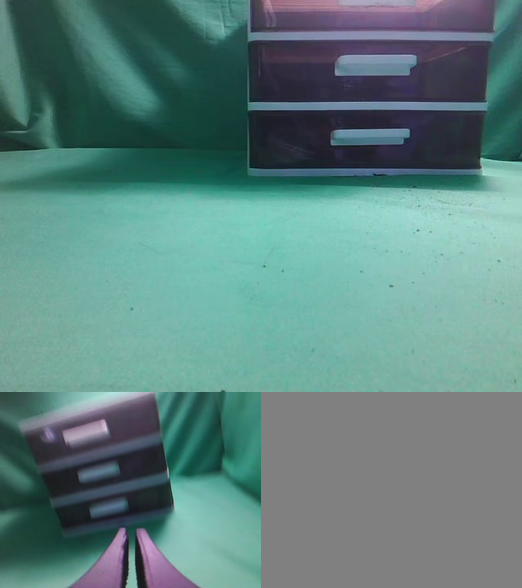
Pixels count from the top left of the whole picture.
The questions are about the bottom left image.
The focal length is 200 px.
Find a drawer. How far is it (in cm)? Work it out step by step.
Pixel: (86, 432)
Edges: (27, 442), (157, 416)
Apparent size = sqrt((157 - 27)^2 + (442 - 416)^2) = 133 px
Real size: about 31.8 cm
Depth = focal length * real size / apparent size = 200 * 31.8 / 133 = 47.8 cm
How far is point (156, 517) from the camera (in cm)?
52.3
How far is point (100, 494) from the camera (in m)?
0.528
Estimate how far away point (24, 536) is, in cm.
63.6
